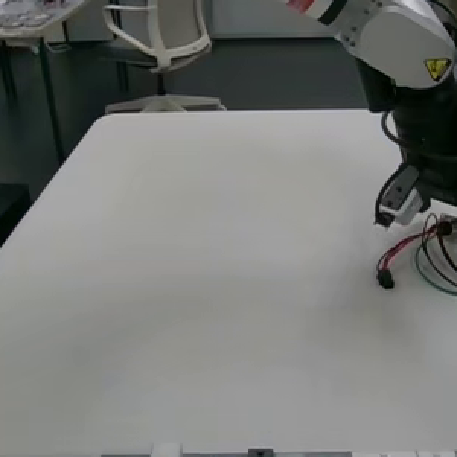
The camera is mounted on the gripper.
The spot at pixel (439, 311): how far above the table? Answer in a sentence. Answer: Measured up from the table, the spot at pixel (439, 311) is at 0.000 m.
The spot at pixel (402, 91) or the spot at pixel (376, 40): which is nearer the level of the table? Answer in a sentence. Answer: Of the spot at pixel (402, 91) and the spot at pixel (376, 40), the spot at pixel (402, 91) is lower.
